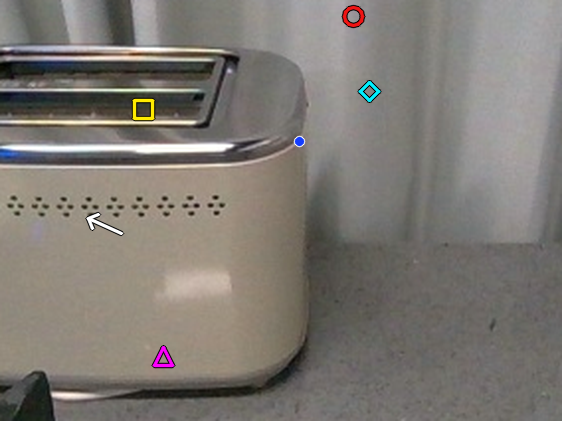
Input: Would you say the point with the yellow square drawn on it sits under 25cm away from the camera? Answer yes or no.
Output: No
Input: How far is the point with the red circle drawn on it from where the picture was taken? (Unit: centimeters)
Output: 57.0
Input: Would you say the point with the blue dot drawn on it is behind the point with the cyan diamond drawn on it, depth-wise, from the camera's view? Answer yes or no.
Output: No
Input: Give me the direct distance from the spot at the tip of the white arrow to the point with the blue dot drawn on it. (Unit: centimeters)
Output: 12.1
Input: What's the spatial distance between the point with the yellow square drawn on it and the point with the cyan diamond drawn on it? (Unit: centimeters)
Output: 22.3
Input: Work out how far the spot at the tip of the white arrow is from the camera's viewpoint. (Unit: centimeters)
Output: 42.3
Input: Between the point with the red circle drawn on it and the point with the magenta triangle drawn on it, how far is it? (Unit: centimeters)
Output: 27.6
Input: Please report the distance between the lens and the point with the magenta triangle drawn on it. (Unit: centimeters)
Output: 47.5
